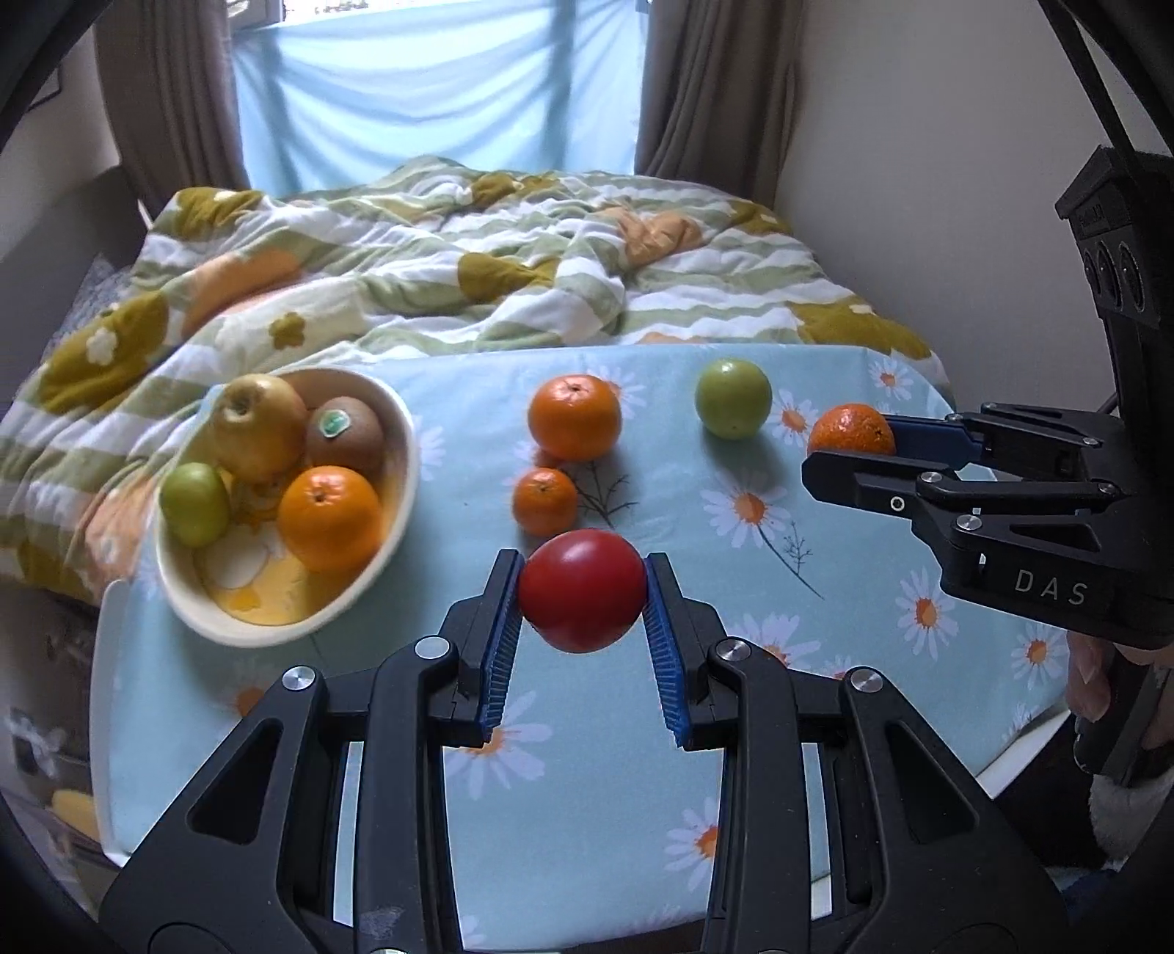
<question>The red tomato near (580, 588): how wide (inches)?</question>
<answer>1.2</answer>
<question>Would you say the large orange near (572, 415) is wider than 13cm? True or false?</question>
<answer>False</answer>
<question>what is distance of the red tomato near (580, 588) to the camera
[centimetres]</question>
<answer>10.1</answer>
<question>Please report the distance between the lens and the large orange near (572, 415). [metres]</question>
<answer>0.259</answer>
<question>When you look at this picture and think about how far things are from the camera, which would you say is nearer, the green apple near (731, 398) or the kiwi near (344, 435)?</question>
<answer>kiwi</answer>
